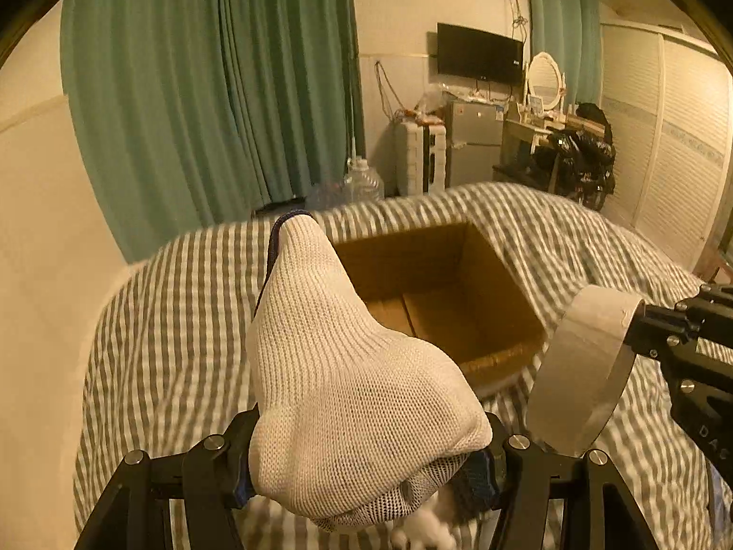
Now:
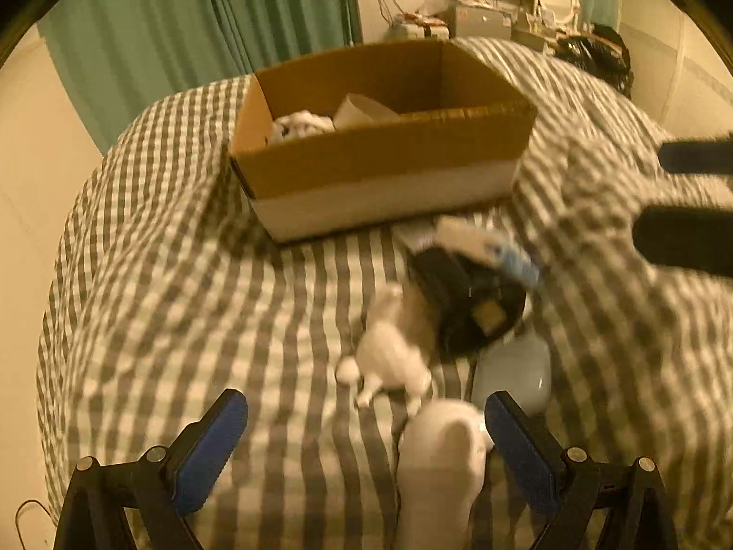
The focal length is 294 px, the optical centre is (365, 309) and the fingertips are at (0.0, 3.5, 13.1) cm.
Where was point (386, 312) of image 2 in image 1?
[427, 505]
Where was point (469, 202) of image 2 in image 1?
[482, 397]
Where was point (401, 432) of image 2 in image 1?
out of view
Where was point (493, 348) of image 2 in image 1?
[493, 516]
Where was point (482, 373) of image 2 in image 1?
[485, 531]
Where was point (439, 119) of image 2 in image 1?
[475, 369]
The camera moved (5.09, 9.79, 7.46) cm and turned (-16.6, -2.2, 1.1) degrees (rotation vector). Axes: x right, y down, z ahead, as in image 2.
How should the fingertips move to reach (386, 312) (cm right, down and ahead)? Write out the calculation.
In image 1: (427, 505)
Lens distortion: too large to triangulate
Estimated depth ≈ 17.0 cm
Right of the camera = (x - centre x) × depth / focal length = (386 - 365) × 17.0 / 294 = 1.2 cm
Down from the camera = (y - centre y) × depth / focal length = (312 - 309) × 17.0 / 294 = 0.2 cm
From the fingertips = (right, down, depth) - fingertips = (1.2, 0.2, 17.0) - (0.0, 3.5, 13.1) = (1.2, -3.3, 3.9) cm
Between the fingers? no
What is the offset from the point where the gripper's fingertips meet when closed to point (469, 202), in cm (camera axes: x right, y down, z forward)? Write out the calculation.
In image 1: (482, 397)
Lens distortion: too large to triangulate
Estimated depth ≈ 22.4 cm
Right of the camera ≈ 8.7 cm
Down from the camera ≈ -9.0 cm
From the fingertips = (right, down, depth) - fingertips = (8.7, -9.0, 22.4) - (0.0, 3.5, 13.1) = (8.7, -12.5, 9.3) cm
Between the fingers? no
